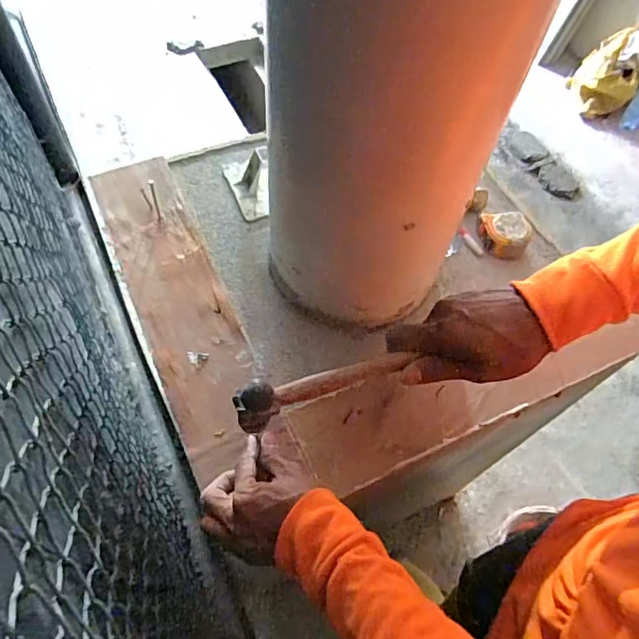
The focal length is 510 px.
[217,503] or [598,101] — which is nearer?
[217,503]

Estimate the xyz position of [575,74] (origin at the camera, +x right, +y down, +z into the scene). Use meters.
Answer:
(1.033, -0.991, 2.078)

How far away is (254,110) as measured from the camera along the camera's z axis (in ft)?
7.813

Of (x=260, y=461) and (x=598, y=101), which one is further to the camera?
(x=598, y=101)

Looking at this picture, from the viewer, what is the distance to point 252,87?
2.310 metres

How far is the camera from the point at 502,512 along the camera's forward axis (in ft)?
4.407

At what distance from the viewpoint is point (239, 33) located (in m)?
2.272

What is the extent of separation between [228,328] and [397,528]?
0.965m

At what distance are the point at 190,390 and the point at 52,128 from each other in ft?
4.883

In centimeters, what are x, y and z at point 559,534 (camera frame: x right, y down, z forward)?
(28.4, 25.4, 60.8)

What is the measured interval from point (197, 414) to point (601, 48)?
220.9 centimetres

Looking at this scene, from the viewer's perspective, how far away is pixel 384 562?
1.344 ft

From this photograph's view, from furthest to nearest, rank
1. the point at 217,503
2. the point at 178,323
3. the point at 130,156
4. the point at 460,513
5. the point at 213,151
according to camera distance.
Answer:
1. the point at 130,156
2. the point at 460,513
3. the point at 213,151
4. the point at 178,323
5. the point at 217,503

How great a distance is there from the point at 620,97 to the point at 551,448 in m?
1.431

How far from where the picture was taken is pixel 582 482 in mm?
1387

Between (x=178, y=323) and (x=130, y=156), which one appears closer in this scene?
(x=178, y=323)

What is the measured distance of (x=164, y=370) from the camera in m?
0.582

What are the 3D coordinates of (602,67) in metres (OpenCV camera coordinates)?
(1.105, -0.982, 2.006)

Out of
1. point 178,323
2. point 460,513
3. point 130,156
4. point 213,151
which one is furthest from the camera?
point 130,156

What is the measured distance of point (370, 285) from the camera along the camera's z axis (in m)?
0.602

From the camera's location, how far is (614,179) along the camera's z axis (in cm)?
191.4

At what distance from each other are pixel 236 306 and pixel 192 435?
16.8 cm

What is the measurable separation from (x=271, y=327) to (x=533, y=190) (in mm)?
1597
